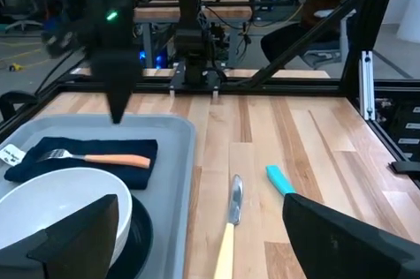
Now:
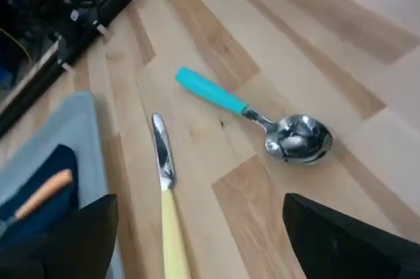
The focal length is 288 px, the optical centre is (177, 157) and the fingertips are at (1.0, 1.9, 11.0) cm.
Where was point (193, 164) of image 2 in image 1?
[255, 223]
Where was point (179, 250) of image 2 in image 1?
[230, 265]
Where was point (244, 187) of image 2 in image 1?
[287, 257]
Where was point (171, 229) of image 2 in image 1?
[228, 248]
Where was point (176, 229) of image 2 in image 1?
[231, 251]
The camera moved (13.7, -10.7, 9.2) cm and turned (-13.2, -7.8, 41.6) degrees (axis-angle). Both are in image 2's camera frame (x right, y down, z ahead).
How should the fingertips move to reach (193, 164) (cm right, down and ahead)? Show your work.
Same point in image 1: (255, 223)
Lens distortion: small
Corrected for the turn = (255, 223) rotated by (13.2, 7.8, -41.6) degrees = (298, 77)
Shift in x = 298 - 193 = 105 px
Pixels from centre = 298 - 177 = 121 px
Depth = (focal length × move right - pixels from centre × move ahead) / shift = (288 × 13.7 - 121 × 9.2) / 105 = (3945.6 - 1113.2) / 105 = 2832.4 / 105 = 27.0 cm
Right of the camera = (x - centre x) × depth / focal length = (193 - 177) × 27.0 / 288 = 1.5 cm
Down from the camera = (y - centre y) × depth / focal length = (164 - 157) × 27.0 / 288 = 0.7 cm
Offset = (right, down, depth) - fingertips = (1.5, 0.7, 27.0) - (1.0, 1.9, 11.0) = (0.5, -1.2, 16.0) cm
Between the fingers? no
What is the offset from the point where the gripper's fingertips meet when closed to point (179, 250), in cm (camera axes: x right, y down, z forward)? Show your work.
Same point in image 1: (230, 265)
Lens distortion: small
Corrected for the turn = (230, 265) rotated by (13.2, 7.8, -41.6) degrees = (303, 127)
Shift in x = 303 - 179 = 124 px
Pixels from centre = 303 - 177 = 126 px
Depth = (focal length × move right - pixels from centre × move ahead) / shift = (288 × 13.7 - 126 × 9.2) / 124 = (3945.6 - 1159.2) / 124 = 2786.4 / 124 = 22.5 cm
Right of the camera = (x - centre x) × depth / focal length = (179 - 177) × 22.5 / 288 = 0.2 cm
Down from the camera = (y - centre y) × depth / focal length = (250 - 157) × 22.5 / 288 = 7.3 cm
Offset = (right, down, depth) - fingertips = (0.2, 7.3, 22.5) - (1.0, 1.9, 11.0) = (-0.8, 5.4, 11.5) cm
Between the fingers? no
